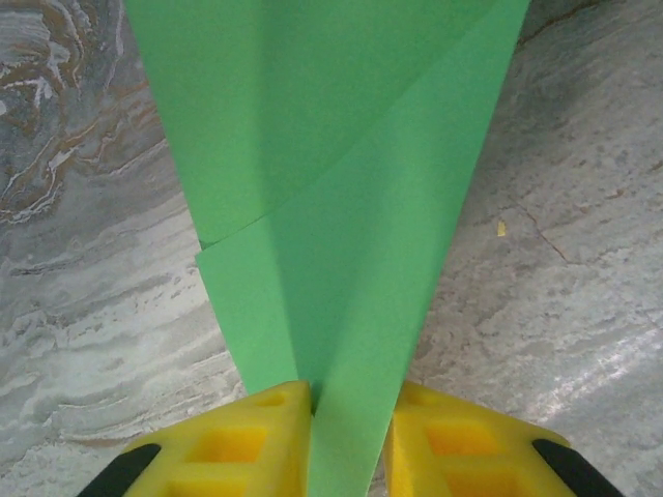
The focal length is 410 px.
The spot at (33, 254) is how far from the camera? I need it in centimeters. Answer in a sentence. I'd estimate 12.6 cm.
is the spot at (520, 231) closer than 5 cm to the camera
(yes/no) No.
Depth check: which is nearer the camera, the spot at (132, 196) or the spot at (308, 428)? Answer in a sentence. Pretty sure it's the spot at (308, 428).
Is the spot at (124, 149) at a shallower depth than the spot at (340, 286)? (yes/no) No.
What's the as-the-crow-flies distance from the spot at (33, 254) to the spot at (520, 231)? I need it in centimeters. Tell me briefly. Just about 14.3 cm.
